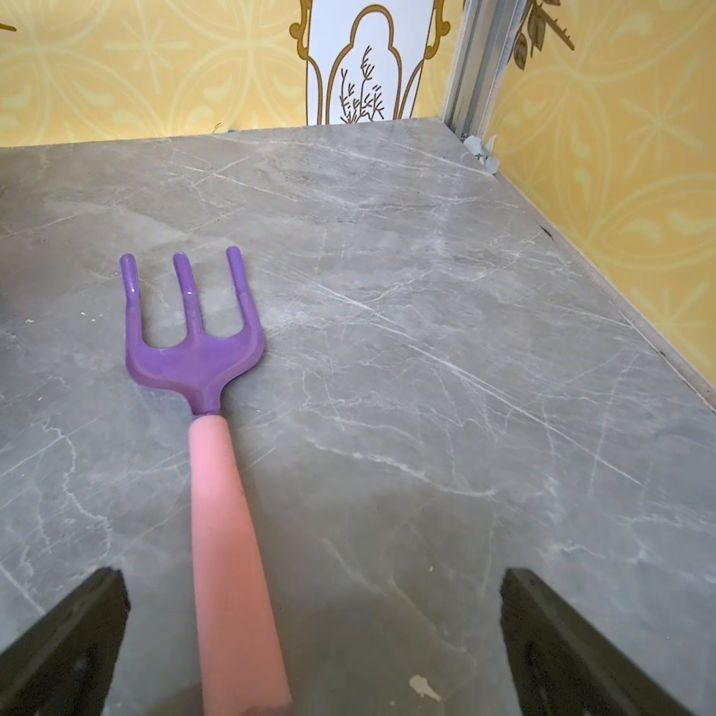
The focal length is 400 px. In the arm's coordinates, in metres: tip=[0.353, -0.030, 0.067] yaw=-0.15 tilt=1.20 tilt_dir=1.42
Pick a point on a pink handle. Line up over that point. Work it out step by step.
Pink handle: pixel (240, 650)
Spot straight below the gripper: (303, 641)
Gap right in the picture ≈ -0.019 m
Gap up in the picture ≈ -0.005 m
Picture right, in the arm's axes = (cos(yaw), sin(yaw)) = (cos(-0.15), sin(-0.15)) = (0.989, -0.149)
Picture up, in the arm's axes = (-sin(yaw), cos(yaw)) = (0.149, 0.989)
Move = gap right × picture right + gap up × picture up = -0.019 × (0.989, -0.149) + (-0.005) × (0.149, 0.989) = (-0.020, -0.002) m
Target = tip + move = (0.353, -0.030) + (-0.020, -0.002) = (0.333, -0.032) m
Distance to move = √((-0.020)² + (-0.002)²) = 0.02010 m
Lined up before the move (within 0.02 m)? 0.02010 ≥ 0.02, so no
